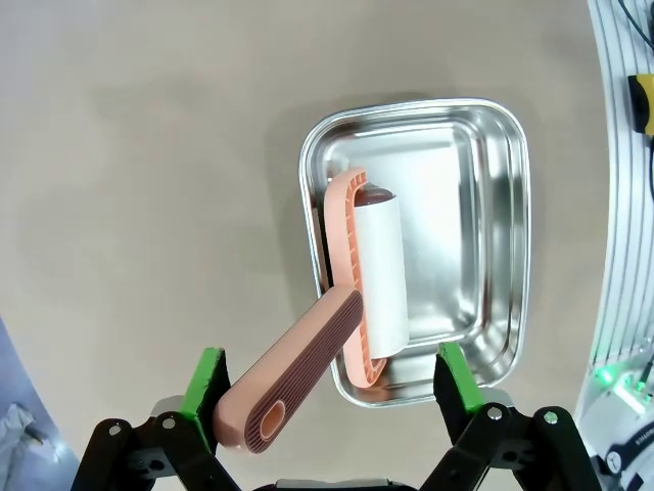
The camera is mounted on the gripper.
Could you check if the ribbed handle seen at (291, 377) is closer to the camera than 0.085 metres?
No.
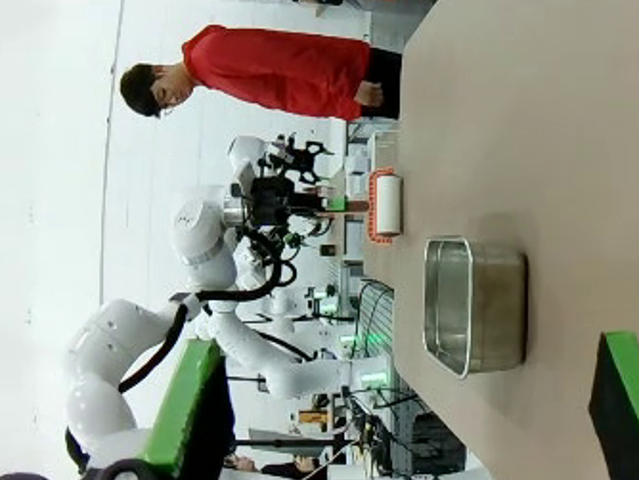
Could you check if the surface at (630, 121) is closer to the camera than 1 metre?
Yes.
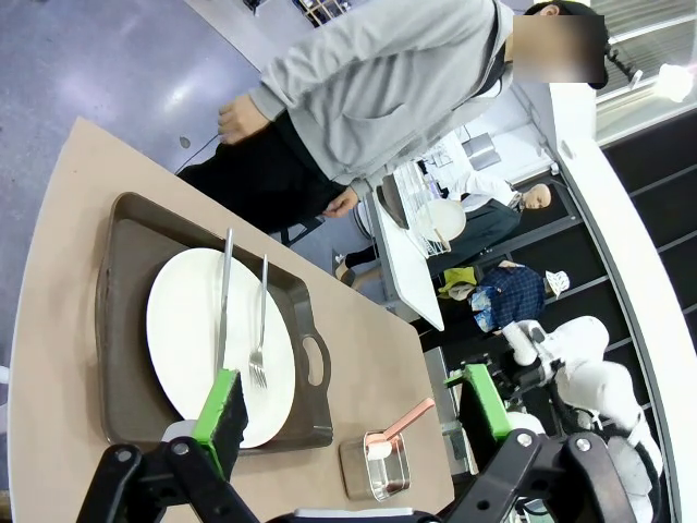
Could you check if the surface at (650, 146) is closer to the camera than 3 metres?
No.
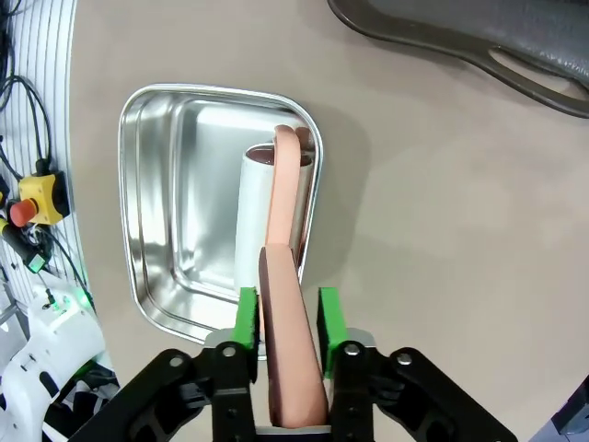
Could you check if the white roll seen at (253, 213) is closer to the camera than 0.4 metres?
Yes.
